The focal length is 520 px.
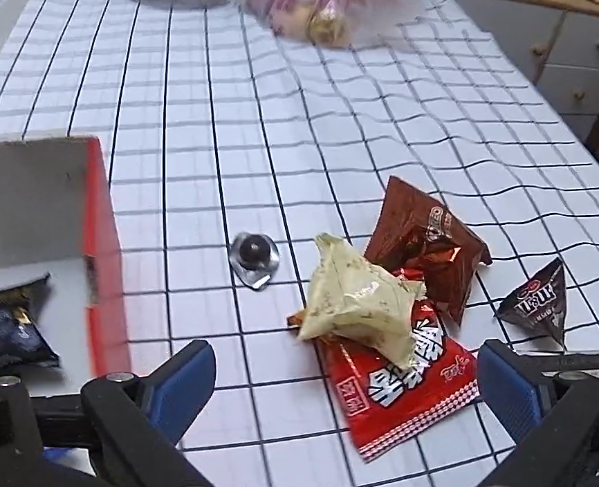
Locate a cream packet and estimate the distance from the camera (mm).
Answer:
(360, 304), 277 mm

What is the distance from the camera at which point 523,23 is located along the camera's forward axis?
86.1 centimetres

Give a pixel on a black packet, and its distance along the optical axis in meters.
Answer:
(15, 327), 0.277 meters

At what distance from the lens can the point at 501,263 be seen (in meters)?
0.40

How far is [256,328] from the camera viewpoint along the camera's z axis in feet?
1.11

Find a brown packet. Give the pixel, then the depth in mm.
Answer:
(425, 243), 341 mm

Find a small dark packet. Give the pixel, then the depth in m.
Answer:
(540, 304), 0.335 m

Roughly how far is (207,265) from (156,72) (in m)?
0.27

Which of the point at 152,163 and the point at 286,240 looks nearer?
the point at 286,240

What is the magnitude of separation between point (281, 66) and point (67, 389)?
1.295 ft

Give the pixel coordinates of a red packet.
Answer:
(402,384)

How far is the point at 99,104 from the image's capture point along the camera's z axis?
18.85 inches

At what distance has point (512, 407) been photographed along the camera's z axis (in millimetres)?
109

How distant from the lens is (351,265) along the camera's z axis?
11.47 inches

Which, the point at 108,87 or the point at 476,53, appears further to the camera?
the point at 476,53

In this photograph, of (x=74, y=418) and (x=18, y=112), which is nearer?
(x=74, y=418)

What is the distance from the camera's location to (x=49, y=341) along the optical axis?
1.014 ft

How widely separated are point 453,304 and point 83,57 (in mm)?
479

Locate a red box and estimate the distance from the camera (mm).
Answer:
(99,239), 256 mm

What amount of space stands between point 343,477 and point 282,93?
0.38m

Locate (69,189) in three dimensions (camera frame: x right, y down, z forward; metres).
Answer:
(-0.148, -0.033, 0.307)

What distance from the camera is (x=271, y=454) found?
0.929ft

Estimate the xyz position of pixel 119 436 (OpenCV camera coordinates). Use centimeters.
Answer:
(-3.0, 3.2, 7.8)
